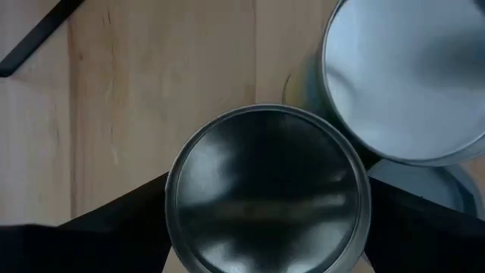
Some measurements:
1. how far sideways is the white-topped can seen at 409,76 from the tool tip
Roughly 4.2 centimeters right for the white-topped can seen at 409,76.
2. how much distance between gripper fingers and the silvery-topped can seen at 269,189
The fingertips are 3.1 centimeters from the silvery-topped can seen at 269,189.
